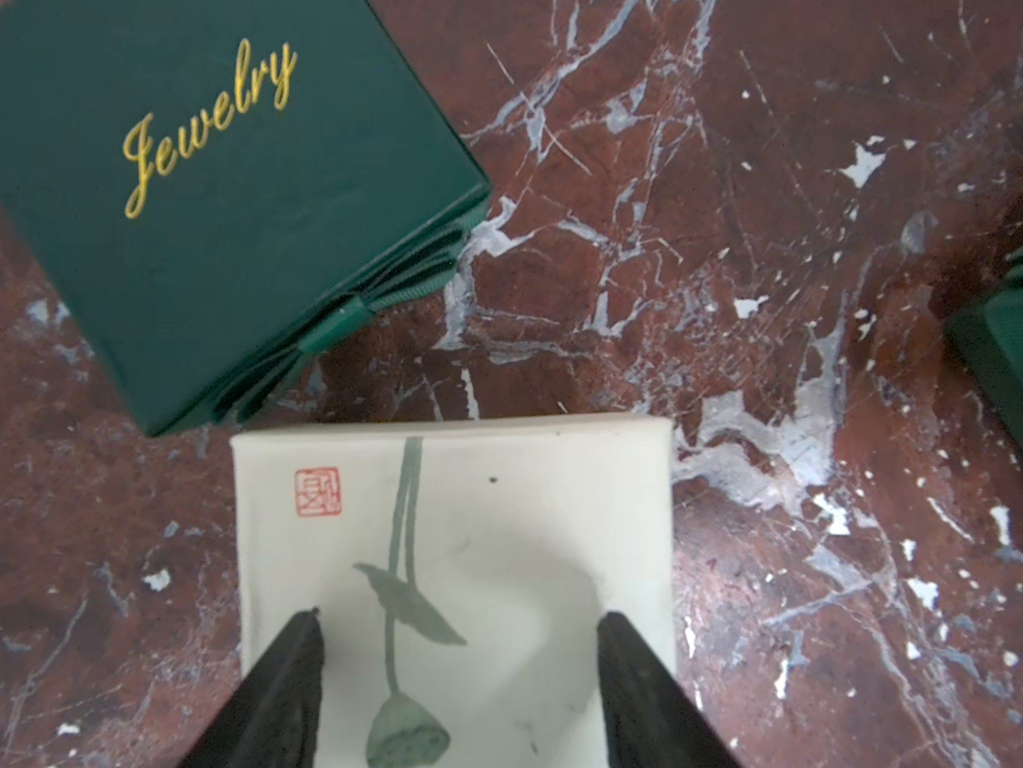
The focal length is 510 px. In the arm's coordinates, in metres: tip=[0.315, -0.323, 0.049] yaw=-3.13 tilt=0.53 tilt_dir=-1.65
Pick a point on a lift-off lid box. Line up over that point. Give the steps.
Lift-off lid box: at (490, 516)
Going straight down, the gripper lands at: (465, 634)
Error right in the picture ≈ 0.005 m
Error up in the picture ≈ 0.021 m
Picture right, in the arm's axes = (cos(yaw), sin(yaw)) = (cos(-3.13), sin(-3.13)) = (-1.000, -0.012)
Picture up, in the arm's axes = (-sin(yaw), cos(yaw)) = (0.012, -1.000)
Move = error right * picture right + error up * picture up = 0.005 * (-1.000, -0.012) + 0.021 * (0.012, -1.000) = (-0.005, -0.021) m
New position = tip + move = (0.315, -0.323) + (-0.005, -0.021) = (0.310, -0.344) m
Length of the move = sqrt((-0.005)^2 + (-0.021)^2) = 0.022 m
Lined up to begin with (within 0.02 m)? 0.022 >= 0.02, so no
